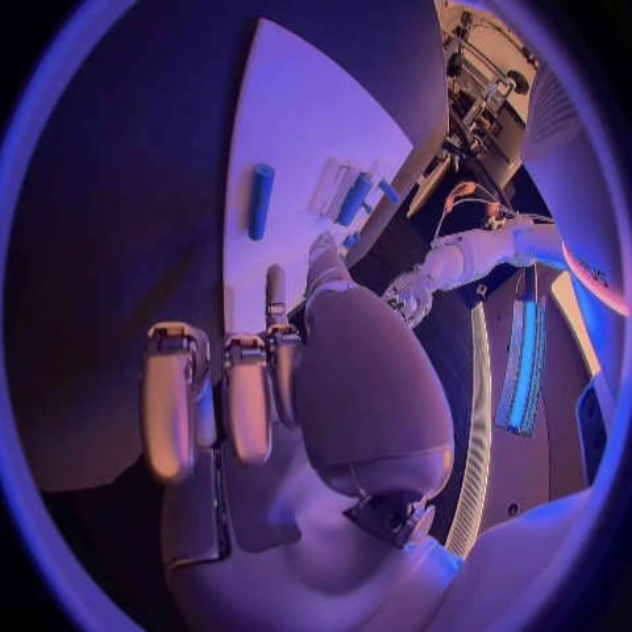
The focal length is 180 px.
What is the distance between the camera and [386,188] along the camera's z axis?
0.889ft

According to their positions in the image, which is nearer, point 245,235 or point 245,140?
point 245,140

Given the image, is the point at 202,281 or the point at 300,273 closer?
the point at 202,281

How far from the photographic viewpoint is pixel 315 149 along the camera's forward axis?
5.15 inches

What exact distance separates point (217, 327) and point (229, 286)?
0.062m

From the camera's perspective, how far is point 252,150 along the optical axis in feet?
0.304

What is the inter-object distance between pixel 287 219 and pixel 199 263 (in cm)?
9.7

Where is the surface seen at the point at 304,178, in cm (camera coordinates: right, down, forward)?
(-0.8, -10.4, 15.0)

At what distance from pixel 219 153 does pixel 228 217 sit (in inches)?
1.67

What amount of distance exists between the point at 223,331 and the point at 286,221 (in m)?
0.149

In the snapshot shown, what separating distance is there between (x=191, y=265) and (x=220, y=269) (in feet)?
0.111

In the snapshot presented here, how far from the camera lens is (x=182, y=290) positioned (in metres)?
0.128

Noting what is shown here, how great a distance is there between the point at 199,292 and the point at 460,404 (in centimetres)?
222.4

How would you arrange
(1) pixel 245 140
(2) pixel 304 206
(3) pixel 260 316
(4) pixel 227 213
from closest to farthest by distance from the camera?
(1) pixel 245 140 → (4) pixel 227 213 → (2) pixel 304 206 → (3) pixel 260 316

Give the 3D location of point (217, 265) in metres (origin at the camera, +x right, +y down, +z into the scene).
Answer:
(-0.087, -0.036, 0.146)

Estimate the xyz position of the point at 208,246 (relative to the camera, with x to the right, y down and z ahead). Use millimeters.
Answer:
(-84, -44, 125)

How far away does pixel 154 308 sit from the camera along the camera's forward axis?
0.112 metres

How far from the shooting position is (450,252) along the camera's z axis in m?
0.348

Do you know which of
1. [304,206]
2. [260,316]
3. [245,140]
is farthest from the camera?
[260,316]

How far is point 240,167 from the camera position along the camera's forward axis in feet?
0.314

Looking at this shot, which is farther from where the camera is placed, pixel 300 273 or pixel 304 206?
pixel 300 273

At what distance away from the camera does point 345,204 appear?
206 mm

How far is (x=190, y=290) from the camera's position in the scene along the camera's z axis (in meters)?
0.136
